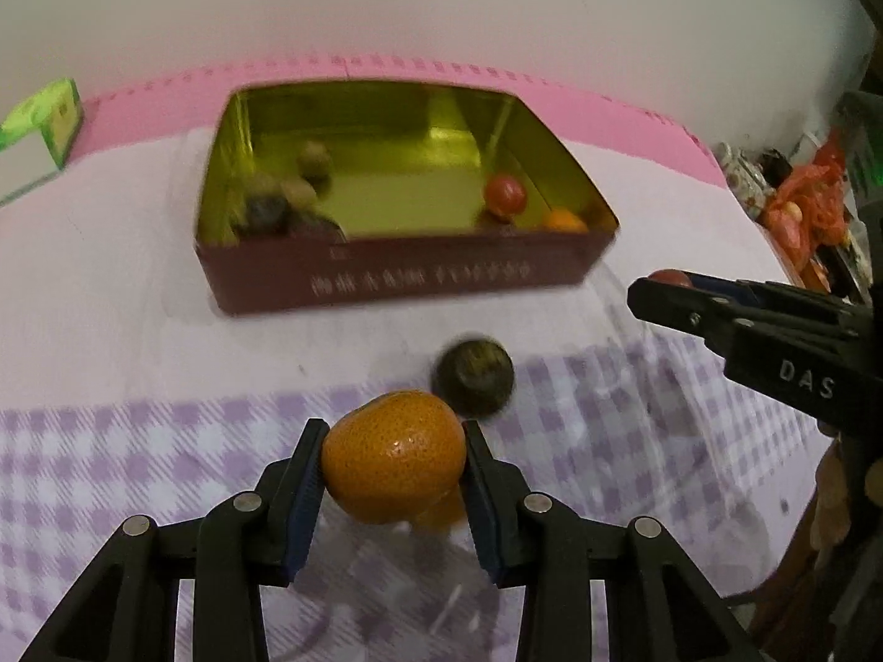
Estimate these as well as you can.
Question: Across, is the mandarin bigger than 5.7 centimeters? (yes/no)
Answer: No.

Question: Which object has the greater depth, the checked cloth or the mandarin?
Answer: The checked cloth is further away.

